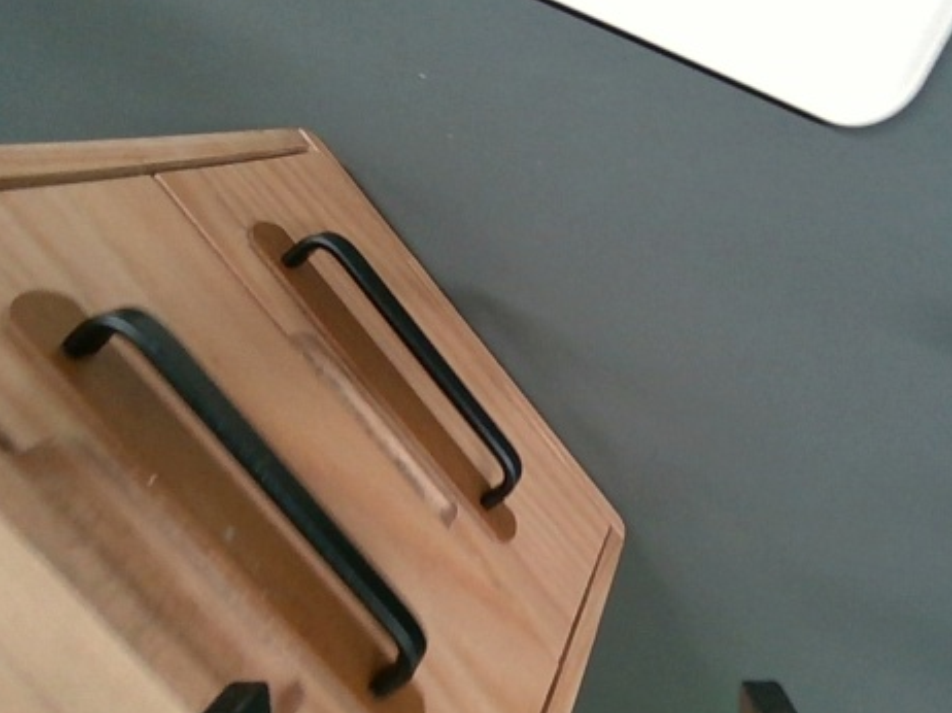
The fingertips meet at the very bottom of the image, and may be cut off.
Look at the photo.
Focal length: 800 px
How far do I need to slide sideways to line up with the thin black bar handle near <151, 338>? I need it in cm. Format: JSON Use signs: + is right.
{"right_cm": -12.2}
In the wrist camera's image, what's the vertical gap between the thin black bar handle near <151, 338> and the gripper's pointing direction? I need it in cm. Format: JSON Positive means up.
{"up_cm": 6.7}
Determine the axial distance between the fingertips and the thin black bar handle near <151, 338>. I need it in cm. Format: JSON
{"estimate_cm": 11.5}
